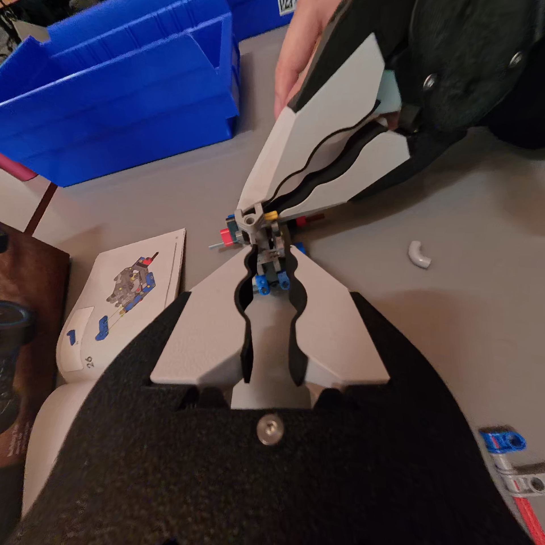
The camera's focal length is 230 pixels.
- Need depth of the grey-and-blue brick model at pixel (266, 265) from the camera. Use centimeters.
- Approximately 16.2 cm.
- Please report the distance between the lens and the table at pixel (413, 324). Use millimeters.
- Estimated at 149 mm.
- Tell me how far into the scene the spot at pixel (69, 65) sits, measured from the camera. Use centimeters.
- It's about 35.4 cm away.
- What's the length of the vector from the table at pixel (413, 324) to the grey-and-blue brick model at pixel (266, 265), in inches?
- Estimated: 4.1 in.
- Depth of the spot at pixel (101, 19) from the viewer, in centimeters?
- Somewhere near 31.6 cm.
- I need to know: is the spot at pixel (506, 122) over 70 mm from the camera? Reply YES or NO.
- YES
